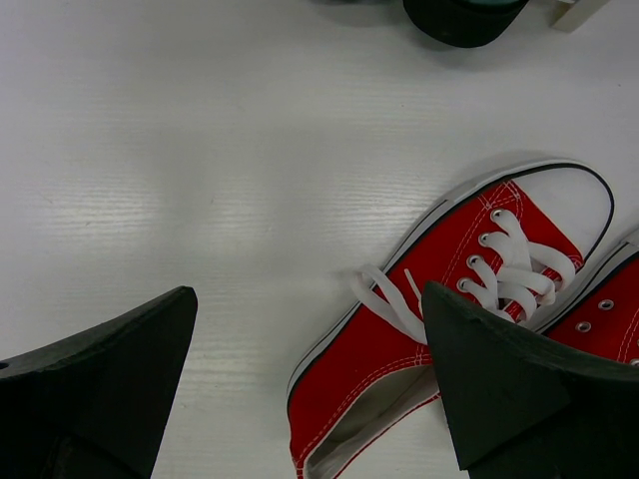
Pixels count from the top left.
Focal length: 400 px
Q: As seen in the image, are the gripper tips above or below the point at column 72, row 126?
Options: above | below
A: below
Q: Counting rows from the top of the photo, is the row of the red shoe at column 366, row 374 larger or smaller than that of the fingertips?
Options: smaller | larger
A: larger
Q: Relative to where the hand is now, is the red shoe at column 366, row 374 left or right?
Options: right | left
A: right
